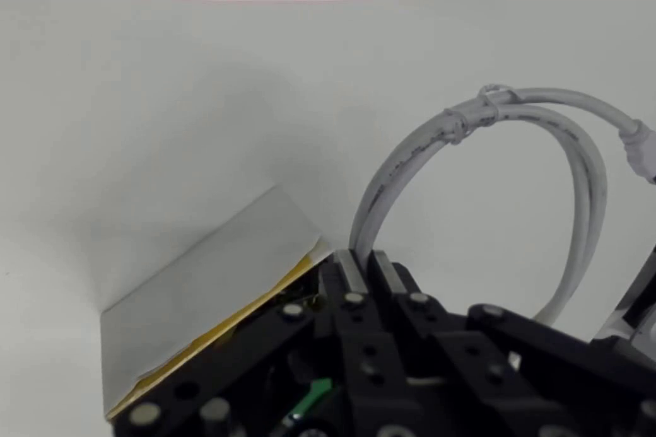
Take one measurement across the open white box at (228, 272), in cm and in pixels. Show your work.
Physical span ≈ 17.1 cm
Endpoints: (102, 368), (306, 215)
Span in the image = sqrt((306 - 102)^2 + (368 - 215)^2) = 255 px
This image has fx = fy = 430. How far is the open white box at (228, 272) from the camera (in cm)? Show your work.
Distance from the camera = focal length * physical span / span in the image = 430 * 17.1 / 255 = 28.8 cm
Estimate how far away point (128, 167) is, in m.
0.29
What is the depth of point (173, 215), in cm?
32.2
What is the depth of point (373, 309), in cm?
12.0
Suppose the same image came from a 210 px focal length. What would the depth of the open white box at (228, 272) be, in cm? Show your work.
Distance from the camera = focal length * physical span / span in the image = 210 * 17.1 / 255 = 14.1 cm
